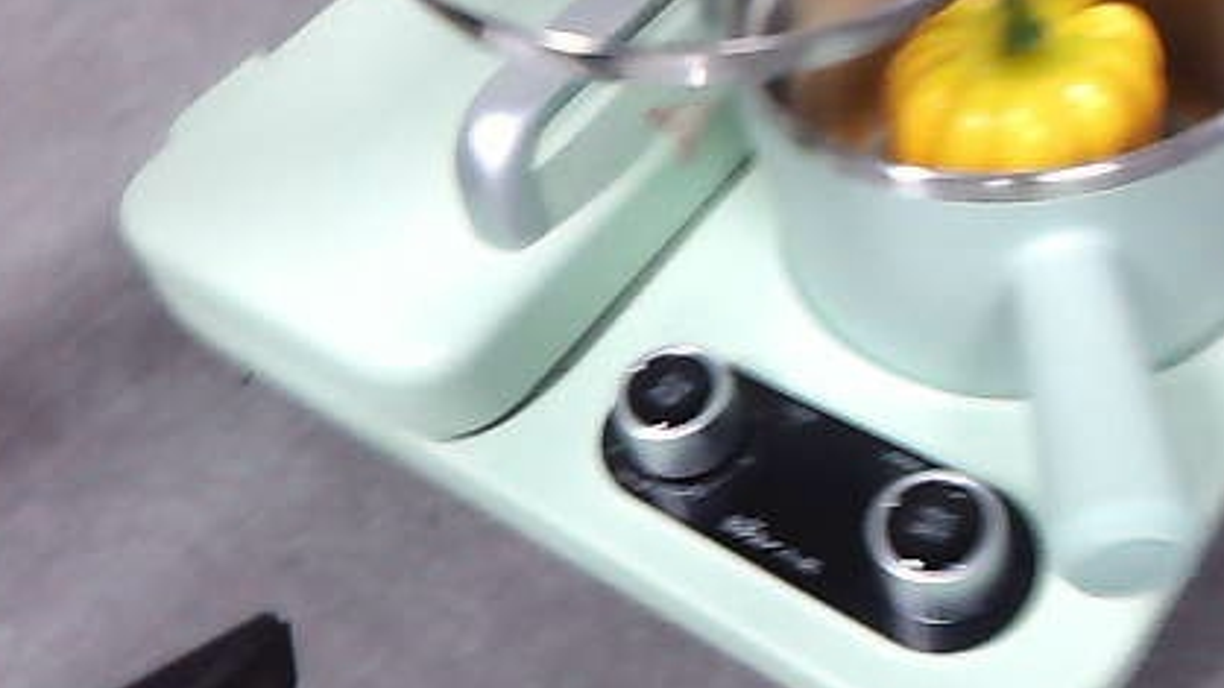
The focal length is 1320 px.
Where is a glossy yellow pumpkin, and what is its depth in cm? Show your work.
Location: (1032, 77)
Edge pixels: (885, 76), (1163, 76)
Apparent size = 1163 − 885 = 278 px
Actual size ≈ 7.9 cm
Distance from the camera = focal length × actual size ÷ apparent size = 1320 × 7.9 ÷ 278 = 37.5 cm
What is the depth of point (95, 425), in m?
0.49
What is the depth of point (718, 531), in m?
0.35
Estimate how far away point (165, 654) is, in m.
0.42
